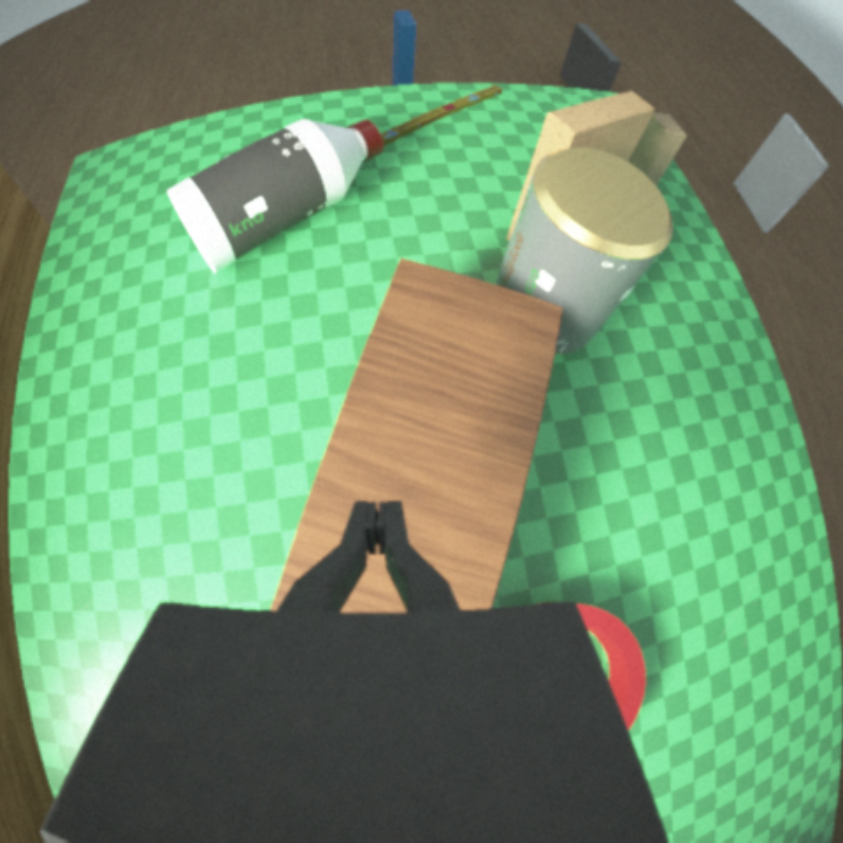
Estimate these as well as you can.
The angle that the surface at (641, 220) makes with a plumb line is 90 deg.
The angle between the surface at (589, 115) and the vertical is 90 deg.
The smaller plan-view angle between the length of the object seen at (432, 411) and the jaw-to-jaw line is 71 deg.
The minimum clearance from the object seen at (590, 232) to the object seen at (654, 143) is 0.137 m.
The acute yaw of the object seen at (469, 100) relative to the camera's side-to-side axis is 42 deg.
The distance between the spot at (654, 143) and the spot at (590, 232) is 0.222 m.
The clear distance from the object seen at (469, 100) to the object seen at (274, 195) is 0.022 m.
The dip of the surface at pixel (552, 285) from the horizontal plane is 90 deg.
